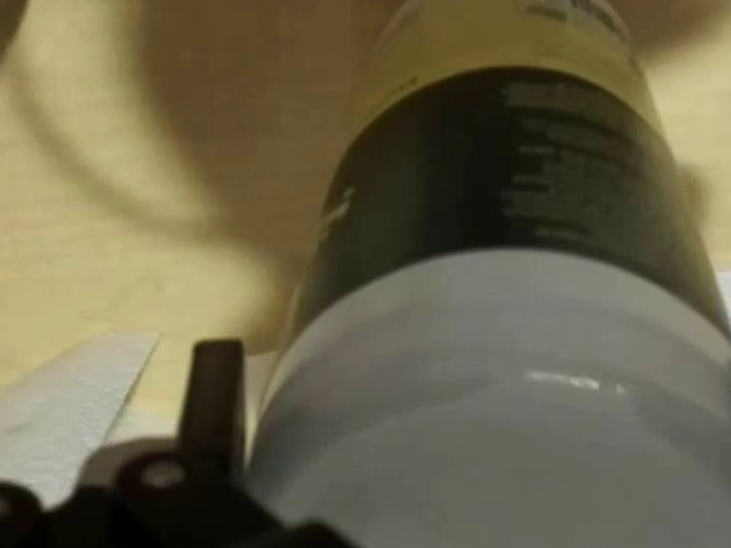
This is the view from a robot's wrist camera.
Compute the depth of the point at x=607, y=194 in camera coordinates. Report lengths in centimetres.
17.0cm, roughly.
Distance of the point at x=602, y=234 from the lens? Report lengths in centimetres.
Somewhere near 15.9cm.
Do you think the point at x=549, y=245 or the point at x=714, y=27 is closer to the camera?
That's the point at x=549, y=245.
